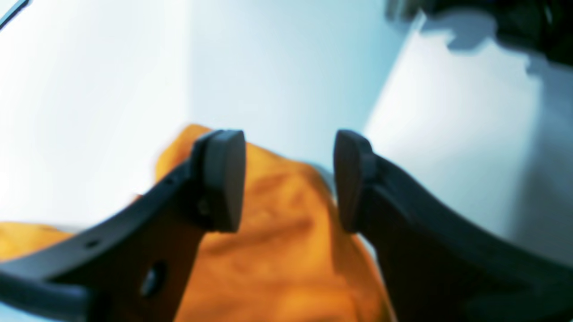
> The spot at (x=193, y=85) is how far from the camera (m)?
About 0.227 meters from the camera.
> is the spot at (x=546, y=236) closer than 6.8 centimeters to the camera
no
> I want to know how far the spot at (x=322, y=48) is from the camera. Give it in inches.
That's 7.8 inches.
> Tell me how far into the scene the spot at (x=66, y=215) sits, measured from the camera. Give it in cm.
It's 24.4 centimeters away.
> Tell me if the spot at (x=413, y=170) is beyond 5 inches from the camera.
yes
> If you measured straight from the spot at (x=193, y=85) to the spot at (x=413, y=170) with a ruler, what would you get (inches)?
It comes to 7.8 inches.
